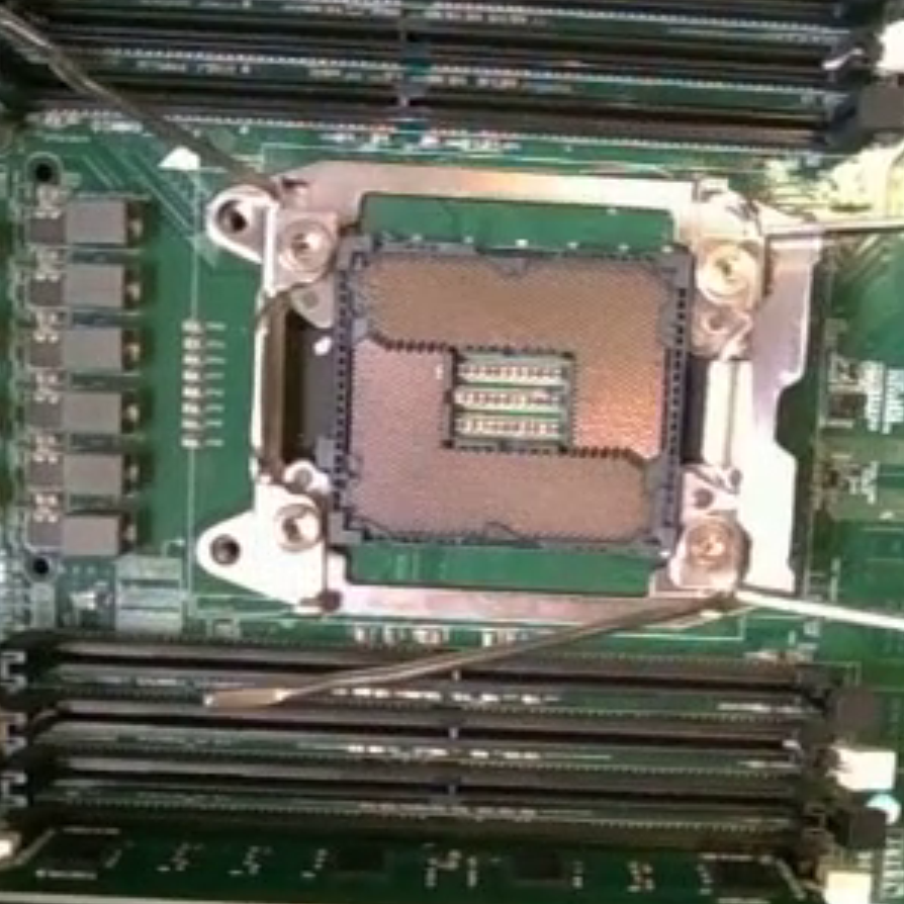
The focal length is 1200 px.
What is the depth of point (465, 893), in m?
0.188
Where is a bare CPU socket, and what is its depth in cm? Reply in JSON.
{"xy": [505, 383], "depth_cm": 20.4}
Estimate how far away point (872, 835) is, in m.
0.198
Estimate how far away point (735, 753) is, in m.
0.209
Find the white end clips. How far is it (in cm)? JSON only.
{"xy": [856, 769], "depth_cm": 19.6}
